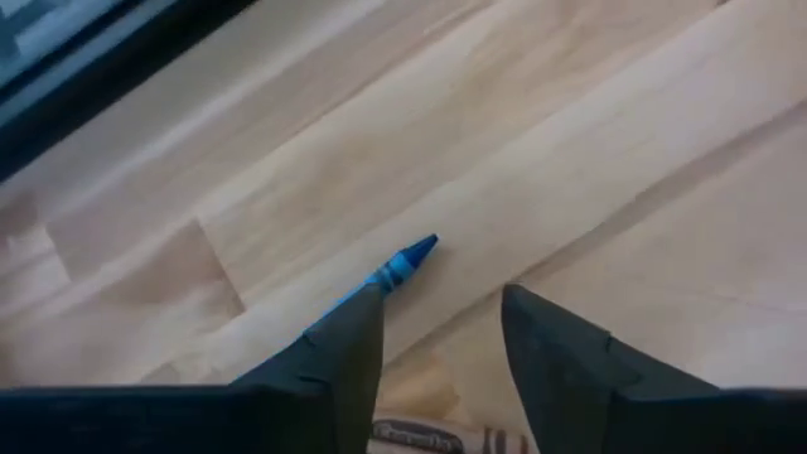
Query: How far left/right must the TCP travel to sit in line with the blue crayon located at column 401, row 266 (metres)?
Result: 0.012 metres left
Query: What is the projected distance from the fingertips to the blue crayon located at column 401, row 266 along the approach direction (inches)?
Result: 0.8 inches
